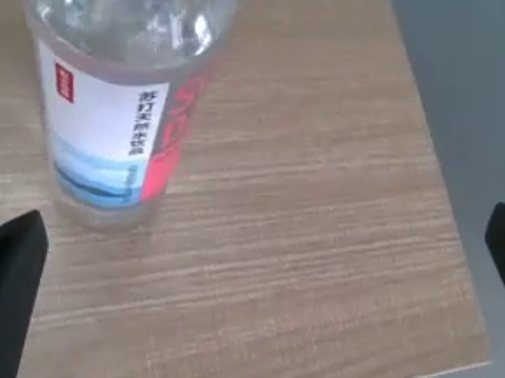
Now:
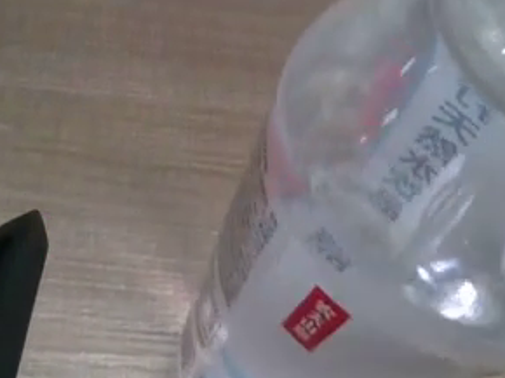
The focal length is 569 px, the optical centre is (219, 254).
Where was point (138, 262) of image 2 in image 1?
[14, 105]
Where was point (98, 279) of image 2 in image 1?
out of view
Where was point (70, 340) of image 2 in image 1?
out of view
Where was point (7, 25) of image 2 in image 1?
out of view
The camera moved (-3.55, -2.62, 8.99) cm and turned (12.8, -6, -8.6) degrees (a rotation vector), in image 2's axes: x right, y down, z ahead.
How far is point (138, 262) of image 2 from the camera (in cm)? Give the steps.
Match in image 1: (14, 105)
Lens distortion: small
With the camera's turn undone = (14, 105) rotated by (-12.8, 6, 8.6) degrees = (99, 215)
Shift in y = 215 − 262 = -47 px
Pixels from centre = 215 − 254 = -39 px
Depth = (focal length × move down − pixels from centre × move ahead) / shift = (569 × (-2.62) − (-39) × 8.99) / (-47) = (-1490.78 − (-350.61)) / (-47) = -1140.17 / (-47) = 24.3 cm
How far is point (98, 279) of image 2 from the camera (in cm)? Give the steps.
Match in image 1: out of view, so can't triangulate
Depth by eye ≈ 22.8 cm
